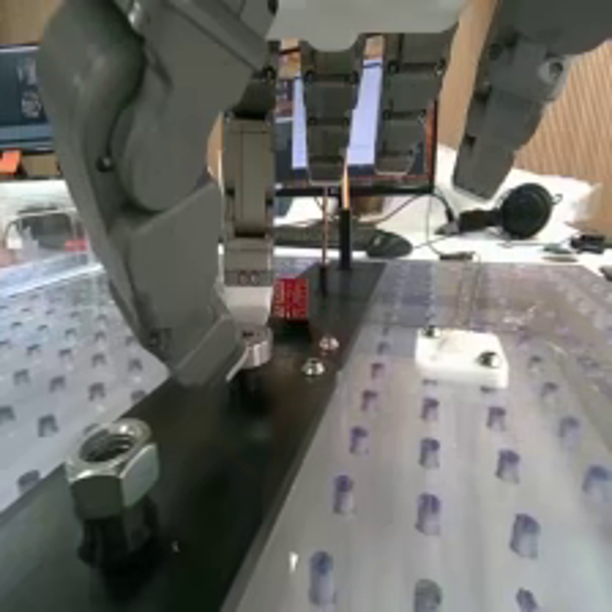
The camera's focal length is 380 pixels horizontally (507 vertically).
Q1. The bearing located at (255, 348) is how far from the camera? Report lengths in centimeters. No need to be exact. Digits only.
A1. 14

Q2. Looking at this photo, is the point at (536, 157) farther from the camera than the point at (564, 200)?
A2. yes

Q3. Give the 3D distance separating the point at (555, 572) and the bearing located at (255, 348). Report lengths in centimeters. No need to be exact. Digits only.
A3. 10

